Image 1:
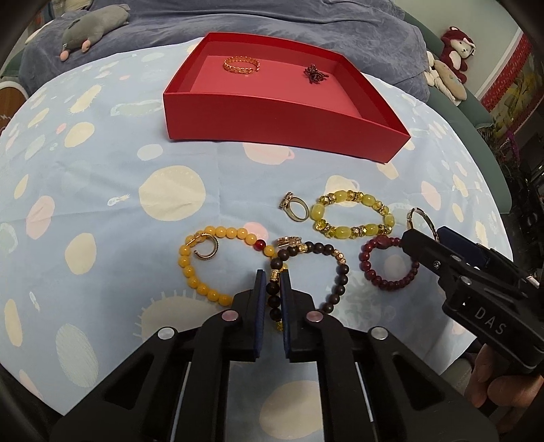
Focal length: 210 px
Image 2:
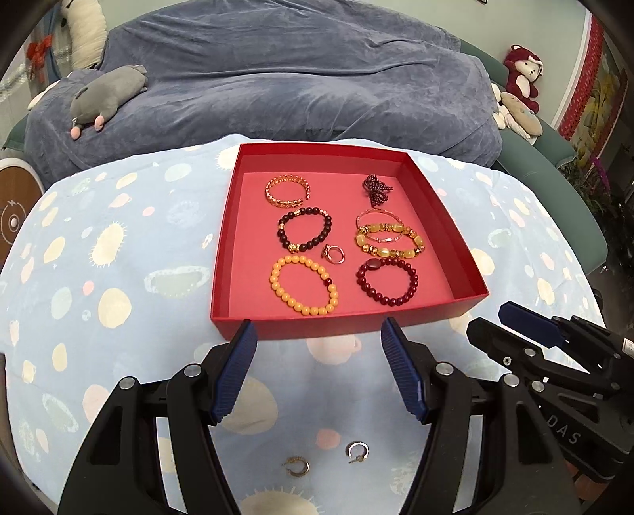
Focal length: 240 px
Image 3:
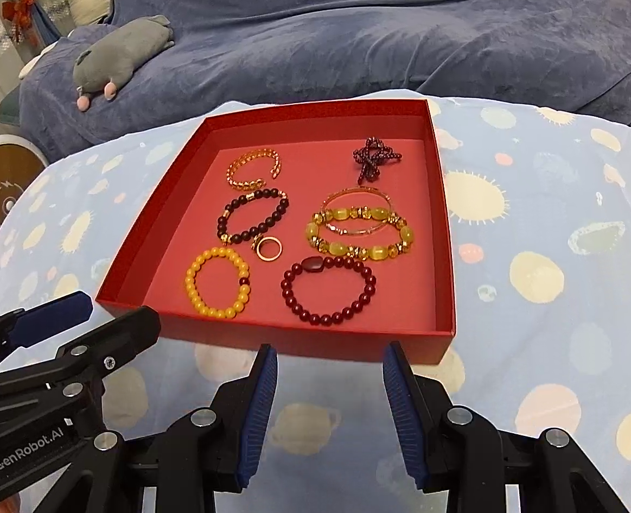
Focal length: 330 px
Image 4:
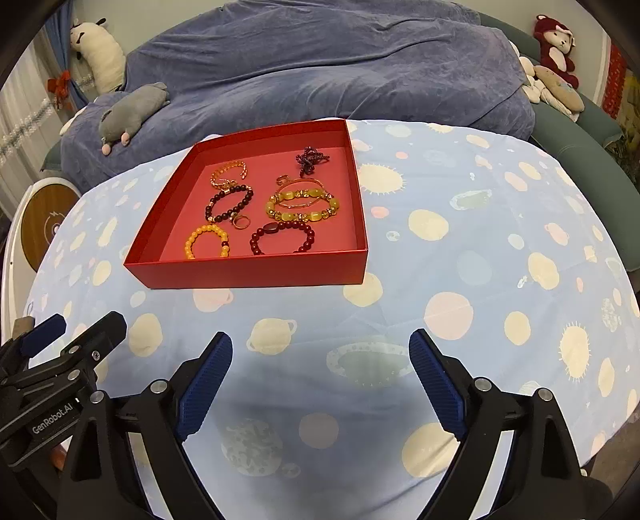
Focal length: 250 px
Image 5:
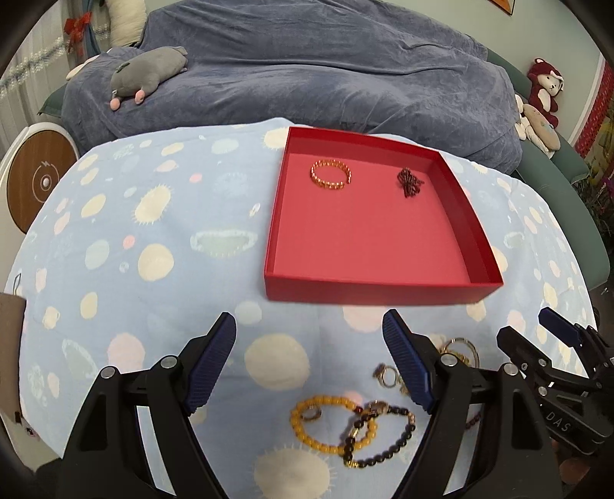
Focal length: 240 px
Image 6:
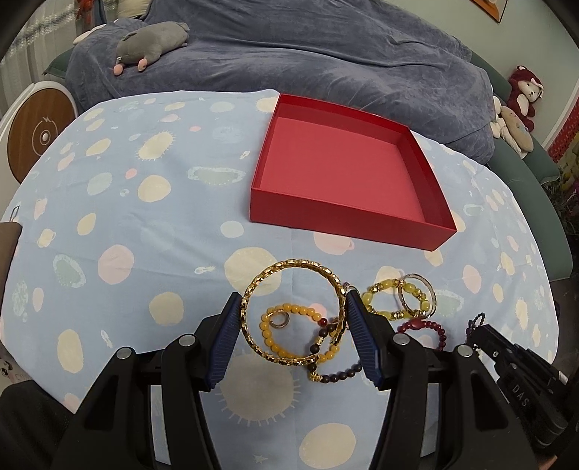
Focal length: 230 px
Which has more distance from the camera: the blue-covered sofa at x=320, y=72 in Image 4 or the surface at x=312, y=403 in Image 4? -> Farther: the blue-covered sofa at x=320, y=72 in Image 4
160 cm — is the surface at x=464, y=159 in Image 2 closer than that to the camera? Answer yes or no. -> Yes
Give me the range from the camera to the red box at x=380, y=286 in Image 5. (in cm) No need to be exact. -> Estimated at 18 cm.
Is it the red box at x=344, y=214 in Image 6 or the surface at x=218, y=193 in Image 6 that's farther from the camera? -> The more distant is the surface at x=218, y=193 in Image 6.
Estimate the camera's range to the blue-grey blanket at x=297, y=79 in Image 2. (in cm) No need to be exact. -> Roughly 77 cm from the viewpoint.
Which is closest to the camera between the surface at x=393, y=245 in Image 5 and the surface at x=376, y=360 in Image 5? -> I'd say the surface at x=376, y=360 in Image 5.
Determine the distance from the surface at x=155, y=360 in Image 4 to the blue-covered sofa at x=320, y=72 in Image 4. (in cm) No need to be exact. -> They're about 105 cm apart.
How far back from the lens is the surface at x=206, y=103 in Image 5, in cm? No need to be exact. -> Roughly 66 cm from the viewpoint.
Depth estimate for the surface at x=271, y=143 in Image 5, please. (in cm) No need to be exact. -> Estimated at 36 cm.
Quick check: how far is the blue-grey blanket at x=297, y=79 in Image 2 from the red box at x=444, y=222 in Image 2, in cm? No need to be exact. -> They're about 86 cm apart.
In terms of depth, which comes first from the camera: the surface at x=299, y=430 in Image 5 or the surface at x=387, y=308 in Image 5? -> the surface at x=299, y=430 in Image 5
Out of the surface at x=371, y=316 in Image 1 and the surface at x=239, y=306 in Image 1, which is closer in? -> Pretty sure it's the surface at x=239, y=306 in Image 1.
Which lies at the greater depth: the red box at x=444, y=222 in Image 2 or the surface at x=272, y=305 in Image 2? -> Farther: the red box at x=444, y=222 in Image 2
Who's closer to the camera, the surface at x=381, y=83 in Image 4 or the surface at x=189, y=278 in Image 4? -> I'd say the surface at x=189, y=278 in Image 4.
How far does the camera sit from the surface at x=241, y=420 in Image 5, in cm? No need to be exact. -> It's 15 cm away.
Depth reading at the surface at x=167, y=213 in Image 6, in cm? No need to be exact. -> The camera is 23 cm from the surface at x=167, y=213 in Image 6.
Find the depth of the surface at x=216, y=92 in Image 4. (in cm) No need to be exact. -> Around 83 cm.
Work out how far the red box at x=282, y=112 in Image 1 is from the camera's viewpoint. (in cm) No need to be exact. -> Roughly 15 cm from the viewpoint.
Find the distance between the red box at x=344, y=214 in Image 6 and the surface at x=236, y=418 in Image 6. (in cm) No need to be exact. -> About 21 cm apart.
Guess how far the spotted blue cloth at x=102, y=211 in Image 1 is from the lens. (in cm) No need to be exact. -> Roughly 12 cm.
